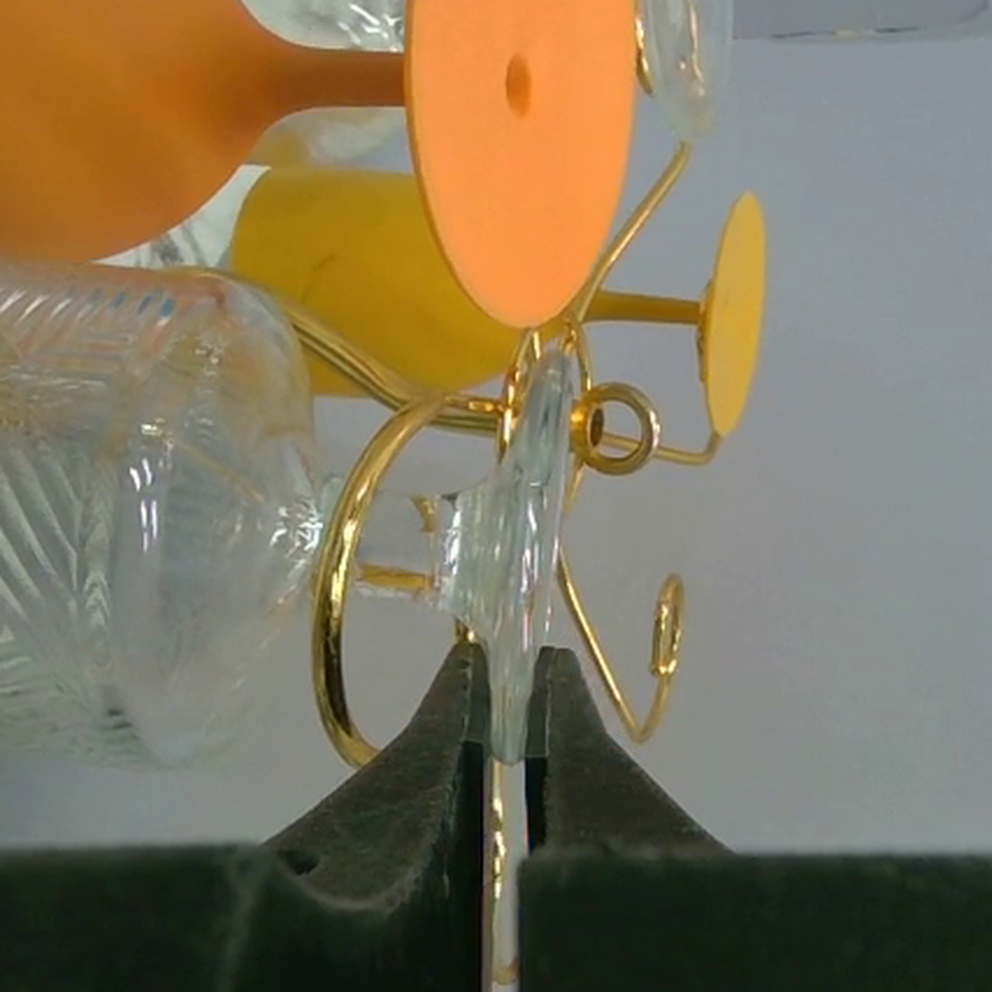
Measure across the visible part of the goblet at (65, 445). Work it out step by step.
Real span ≈ 6.5 cm
Opposite edges: (35, 748), (83, 264)
Span in the image = √((83 - 35)² + (748 - 264)²) = 486 px
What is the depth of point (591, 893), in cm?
3.2
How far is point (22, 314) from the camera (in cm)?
13.1
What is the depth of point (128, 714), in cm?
12.7
